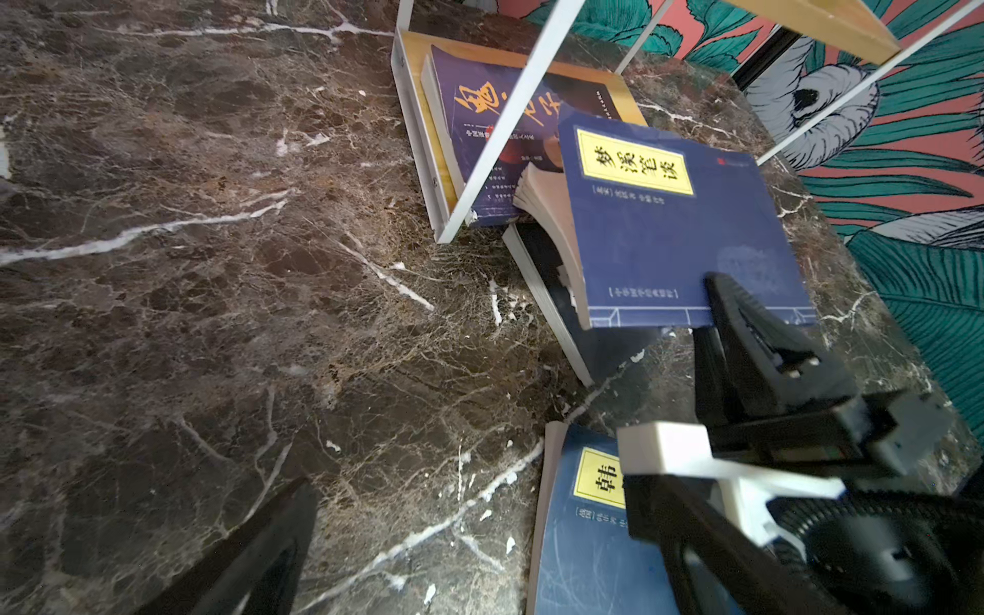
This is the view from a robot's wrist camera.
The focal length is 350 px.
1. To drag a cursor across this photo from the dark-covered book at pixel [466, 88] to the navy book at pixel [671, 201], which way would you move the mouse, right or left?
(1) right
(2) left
1
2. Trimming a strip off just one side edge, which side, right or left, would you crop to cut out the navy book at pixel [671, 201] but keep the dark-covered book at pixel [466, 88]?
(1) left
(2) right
2
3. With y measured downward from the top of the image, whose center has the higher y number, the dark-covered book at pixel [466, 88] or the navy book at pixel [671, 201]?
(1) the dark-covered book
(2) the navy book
2
